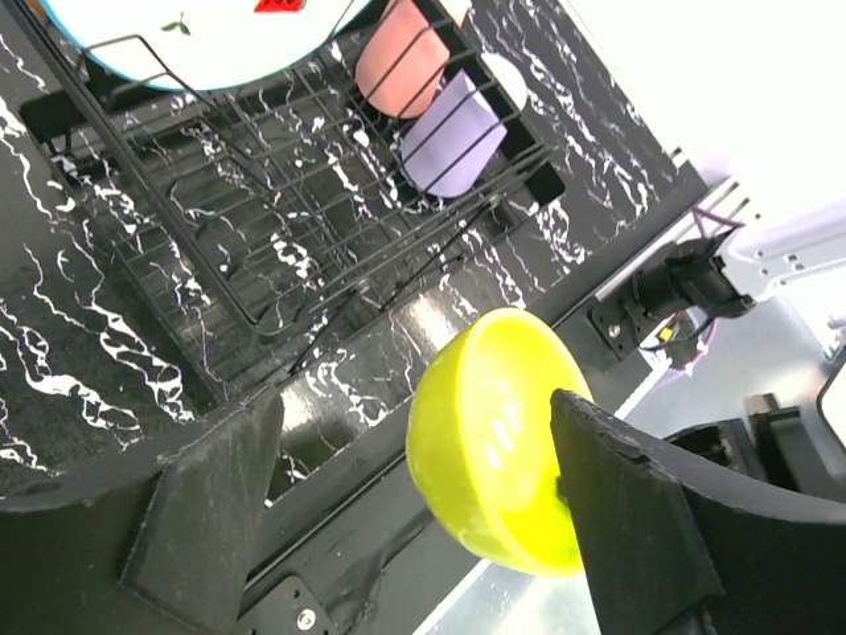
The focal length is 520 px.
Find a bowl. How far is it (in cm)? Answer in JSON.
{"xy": [506, 459], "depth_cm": 25.4}
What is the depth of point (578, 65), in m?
0.731
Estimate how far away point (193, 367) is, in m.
0.434
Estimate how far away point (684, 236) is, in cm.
72.3
